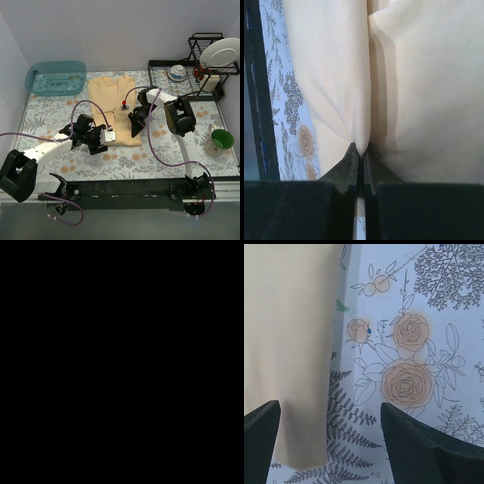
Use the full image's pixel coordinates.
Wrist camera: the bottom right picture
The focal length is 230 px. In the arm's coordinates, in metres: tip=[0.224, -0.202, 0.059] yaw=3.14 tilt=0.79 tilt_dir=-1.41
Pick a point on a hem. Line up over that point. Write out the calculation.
Hem: pixel (296, 452)
Where the gripper would land: (337, 396)
Error right in the image ≈ -0.031 m
Error up in the image ≈ -0.044 m
Image right, in the arm's axes = (cos(yaw), sin(yaw)) = (cos(3.14), sin(3.14)) = (-1.000, 0.002)
Image up, in the arm's axes = (-sin(yaw), cos(yaw)) = (-0.002, -1.000)
Move = error right × image right + error up × image up = -0.031 × (-1.000, 0.002) + (-0.044) × (-0.002, -1.000) = (0.031, 0.044) m
New position = tip + move = (0.224, -0.202) + (0.031, 0.044) = (0.255, -0.158) m
Length of the move = √(0.031² + 0.044²) = 0.054 m
Lined up before moving (within 0.02 m)? 0.054 ≥ 0.02, so no
